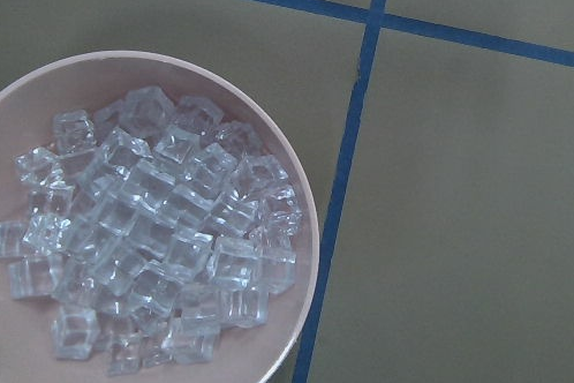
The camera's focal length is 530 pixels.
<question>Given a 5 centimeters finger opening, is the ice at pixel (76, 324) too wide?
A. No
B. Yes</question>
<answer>A.</answer>
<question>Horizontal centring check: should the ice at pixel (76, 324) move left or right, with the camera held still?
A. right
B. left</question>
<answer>A.</answer>
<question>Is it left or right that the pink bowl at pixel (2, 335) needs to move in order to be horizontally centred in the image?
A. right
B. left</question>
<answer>A.</answer>
